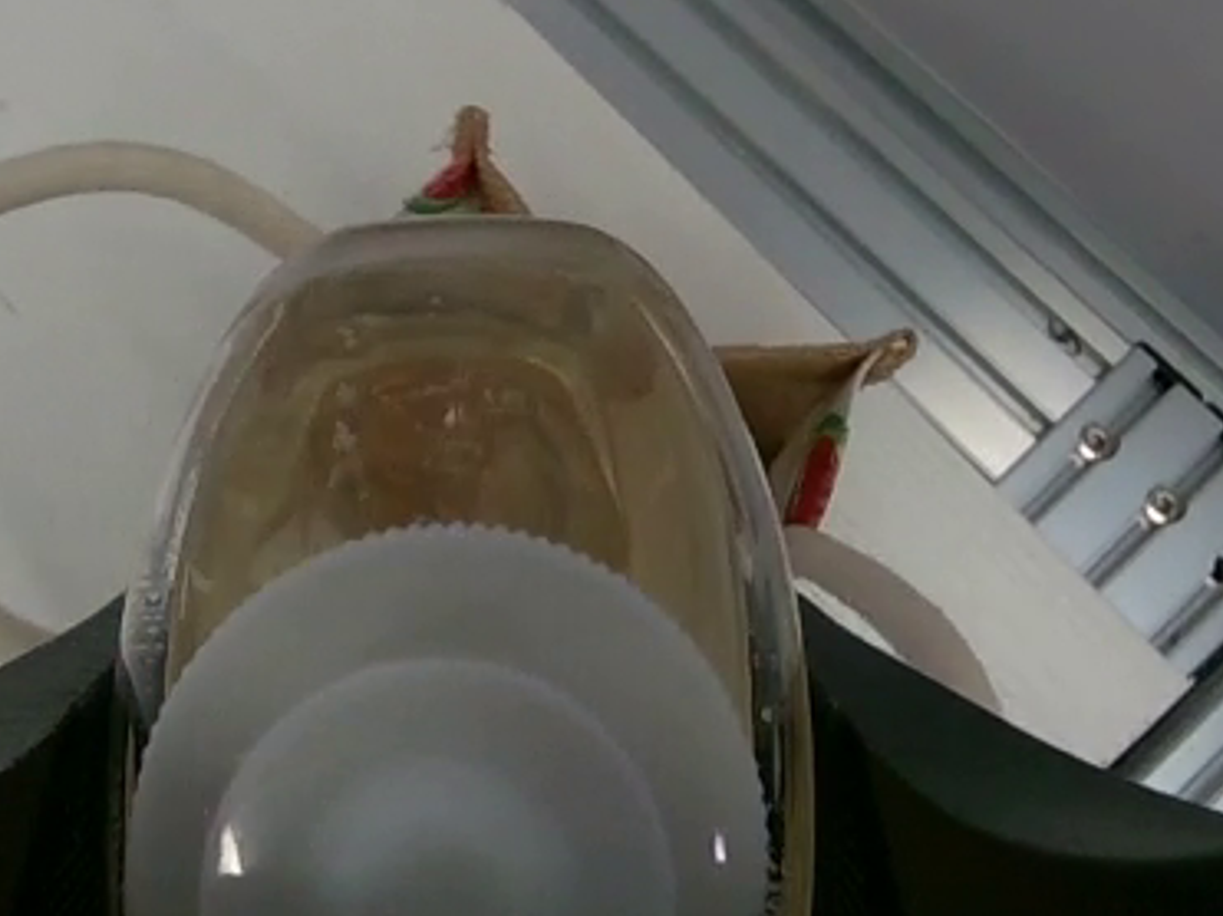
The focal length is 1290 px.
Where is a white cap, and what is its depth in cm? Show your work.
Position in the image: (449, 841)
Opposite edges: (126, 850), (766, 850)
Size in pixels = 766 - 126 = 640 px
Real size ≈ 3.8 cm
Depth = focal length * real size / size in pixels = 1290 * 3.8 / 640 = 7.7 cm
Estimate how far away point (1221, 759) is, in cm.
40.4
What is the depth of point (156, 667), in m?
0.101
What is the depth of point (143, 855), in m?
0.076
